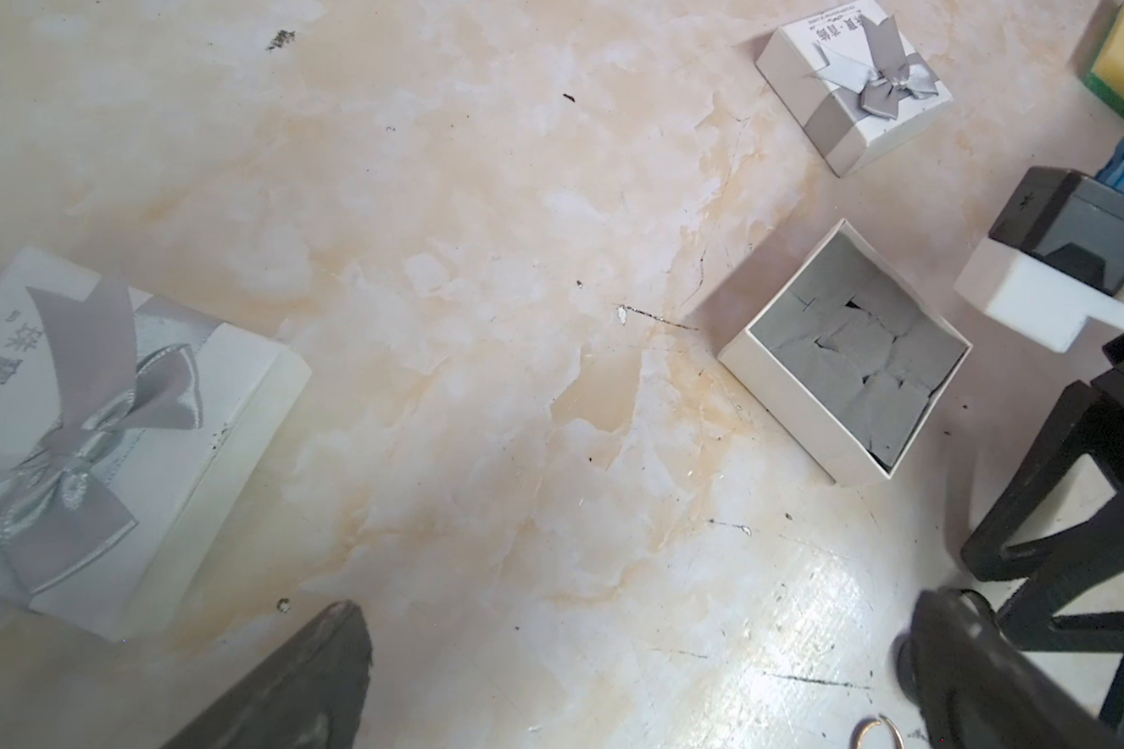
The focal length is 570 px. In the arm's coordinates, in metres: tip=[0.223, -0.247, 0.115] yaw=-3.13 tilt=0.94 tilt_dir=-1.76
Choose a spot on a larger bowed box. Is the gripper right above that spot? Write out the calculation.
Larger bowed box: at (51, 434)
Going straight down, the gripper lands at: (555, 617)
Gap right in the picture ≈ -0.131 m
Gap up in the picture ≈ 0.040 m
Picture right, in the arm's axes = (cos(yaw), sin(yaw)) = (cos(-3.13), sin(-3.13)) = (-1.000, -0.012)
Picture up, in the arm's axes = (-sin(yaw), cos(yaw)) = (0.012, -1.000)
Move = gap right × picture right + gap up × picture up = -0.131 × (-1.000, -0.012) + 0.040 × (0.012, -1.000) = (0.131, -0.038) m
Goal = tip + move = (0.223, -0.247) + (0.131, -0.038) = (0.354, -0.285) m
Length of the move = √(0.131² + (-0.038)²) = 0.136 m
Lined up (within 0.02 m)? 0.136 ≥ 0.02, so no
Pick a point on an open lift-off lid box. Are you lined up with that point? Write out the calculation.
Open lift-off lid box: at (843, 356)
Going straight down, the gripper lands at: (555, 617)
Gap right in the picture ≈ 0.105 m
Gap up in the picture ≈ 0.085 m
Picture right, in the arm's axes = (cos(yaw), sin(yaw)) = (cos(-3.13), sin(-3.13)) = (-1.000, -0.012)
Picture up, in the arm's axes = (-sin(yaw), cos(yaw)) = (0.012, -1.000)
Move = gap right × picture right + gap up × picture up = 0.105 × (-1.000, -0.012) + 0.085 × (0.012, -1.000) = (-0.104, -0.086) m
Goal = tip + move = (0.223, -0.247) + (-0.104, -0.086) = (0.119, -0.333) m
Length of the move = √((-0.104)² + (-0.086)²) = 0.135 m
Lined up (within 0.02 m)? 0.135 ≥ 0.02, so no
